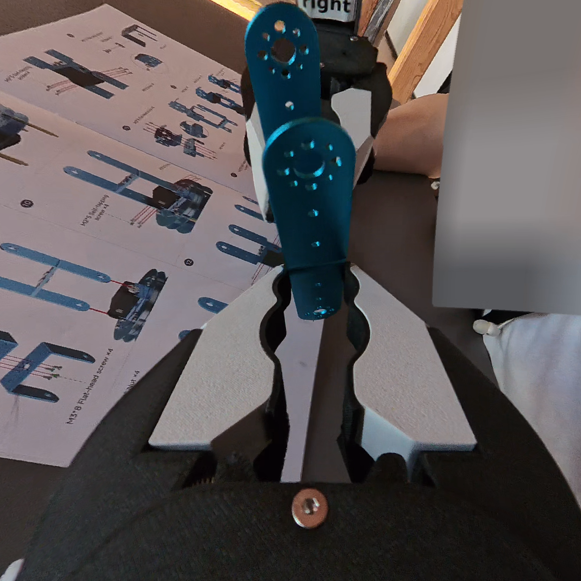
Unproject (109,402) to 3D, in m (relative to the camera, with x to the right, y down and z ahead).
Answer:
(-0.082, 0.052, 0.148)

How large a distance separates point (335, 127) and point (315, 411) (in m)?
0.148

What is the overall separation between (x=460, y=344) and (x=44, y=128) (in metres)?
0.339

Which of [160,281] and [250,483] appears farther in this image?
[160,281]

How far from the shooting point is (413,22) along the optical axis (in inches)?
161.60

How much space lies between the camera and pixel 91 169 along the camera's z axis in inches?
8.12

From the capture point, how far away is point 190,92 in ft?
1.040

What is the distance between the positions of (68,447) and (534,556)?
160mm

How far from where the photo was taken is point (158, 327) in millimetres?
173

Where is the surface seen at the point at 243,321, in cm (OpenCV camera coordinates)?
(-1.4, 1.0, 9.9)

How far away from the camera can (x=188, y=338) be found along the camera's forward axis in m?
0.094

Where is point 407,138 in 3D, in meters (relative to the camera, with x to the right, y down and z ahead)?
(0.142, -0.182, 0.359)

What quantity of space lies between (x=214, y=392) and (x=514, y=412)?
0.230 ft

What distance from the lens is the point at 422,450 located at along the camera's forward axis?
0.060 metres

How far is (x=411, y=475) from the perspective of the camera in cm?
6.3

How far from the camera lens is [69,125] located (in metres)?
0.226

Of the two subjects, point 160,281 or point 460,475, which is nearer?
point 460,475

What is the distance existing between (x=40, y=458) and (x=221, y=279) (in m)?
0.115

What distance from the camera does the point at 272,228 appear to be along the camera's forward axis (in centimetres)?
23.7

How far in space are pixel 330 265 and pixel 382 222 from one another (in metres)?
0.210

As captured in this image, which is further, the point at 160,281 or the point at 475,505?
the point at 160,281
